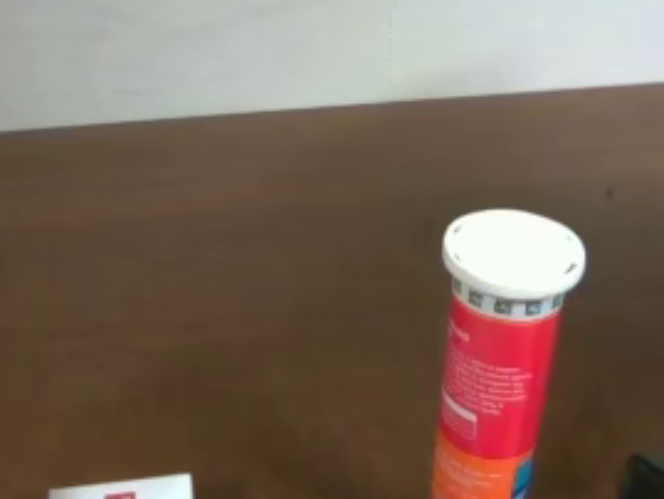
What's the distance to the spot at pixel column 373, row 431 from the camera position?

about 13.4 in

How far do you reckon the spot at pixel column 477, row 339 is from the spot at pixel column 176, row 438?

about 6.7 in

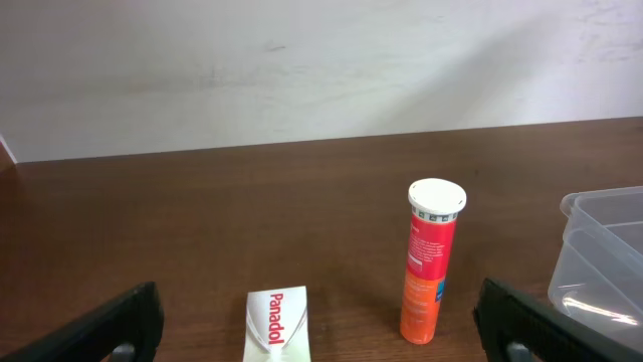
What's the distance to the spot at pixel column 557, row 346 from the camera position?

about 2.5 in

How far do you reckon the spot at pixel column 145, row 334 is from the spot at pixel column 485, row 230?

about 14.6 in

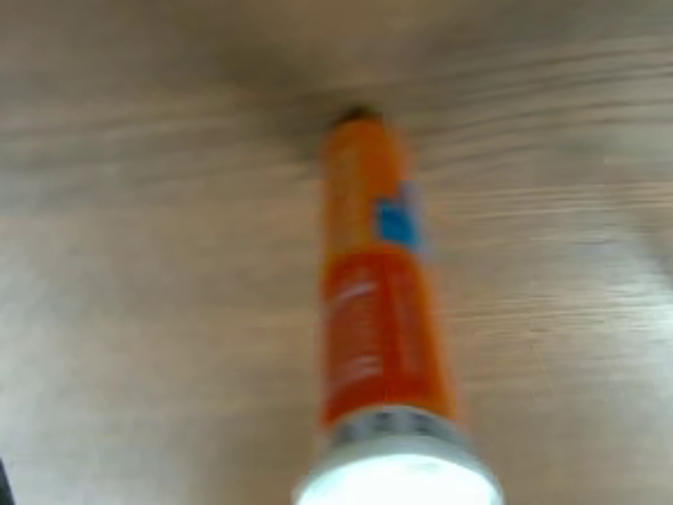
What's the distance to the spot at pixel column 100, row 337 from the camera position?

about 11.2 in

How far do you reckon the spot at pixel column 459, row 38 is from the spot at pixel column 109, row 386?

about 7.3 in

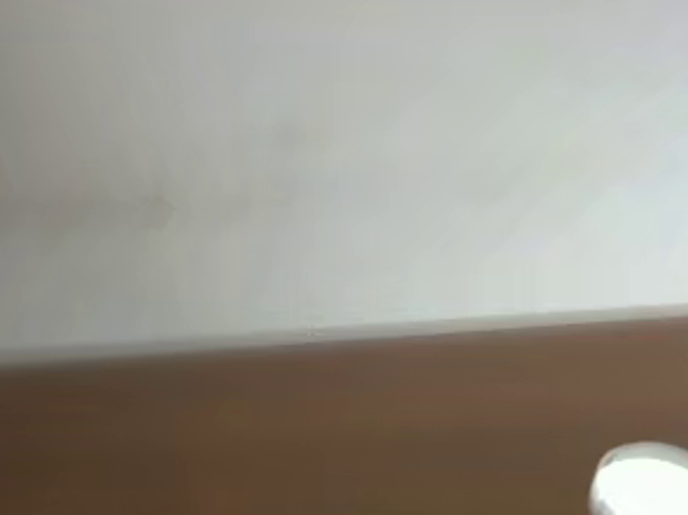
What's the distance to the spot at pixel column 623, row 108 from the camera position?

about 23.0 in

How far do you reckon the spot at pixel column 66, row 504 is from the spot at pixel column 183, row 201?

about 9.8 in

